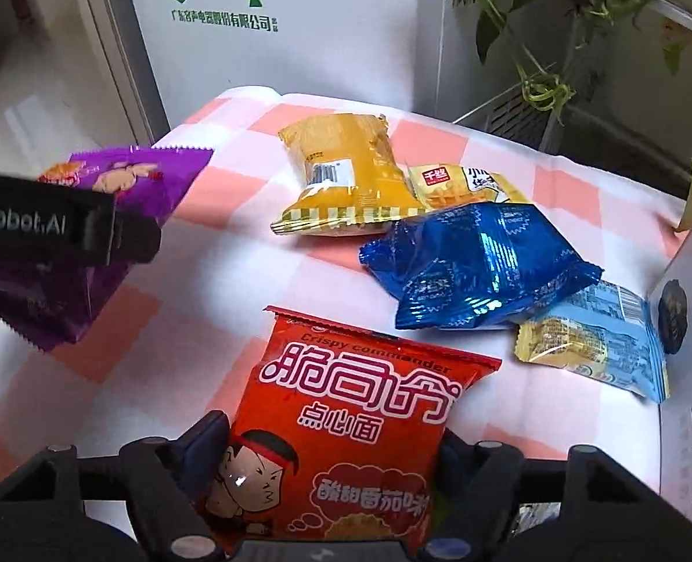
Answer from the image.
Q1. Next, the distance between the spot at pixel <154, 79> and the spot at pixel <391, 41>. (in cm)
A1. roughly 55.2 centimeters

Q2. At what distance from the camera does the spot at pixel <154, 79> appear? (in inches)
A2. roughly 26.3 inches

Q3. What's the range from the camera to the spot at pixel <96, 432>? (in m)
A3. roughly 0.162 meters

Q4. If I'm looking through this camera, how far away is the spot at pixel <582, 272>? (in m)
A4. roughly 0.161 meters

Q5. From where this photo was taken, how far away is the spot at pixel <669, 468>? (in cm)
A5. roughly 13.9 centimeters

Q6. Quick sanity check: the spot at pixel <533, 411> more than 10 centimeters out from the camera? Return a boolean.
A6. true

